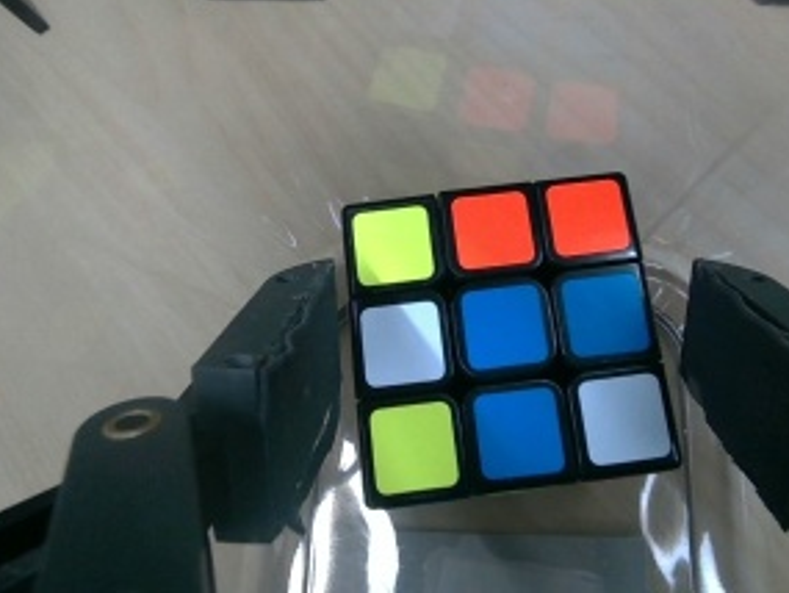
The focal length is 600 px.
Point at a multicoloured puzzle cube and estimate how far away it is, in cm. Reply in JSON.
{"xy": [505, 336], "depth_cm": 10.8}
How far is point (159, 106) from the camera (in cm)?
19.1
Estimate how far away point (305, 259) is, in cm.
17.8
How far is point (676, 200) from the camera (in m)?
0.179
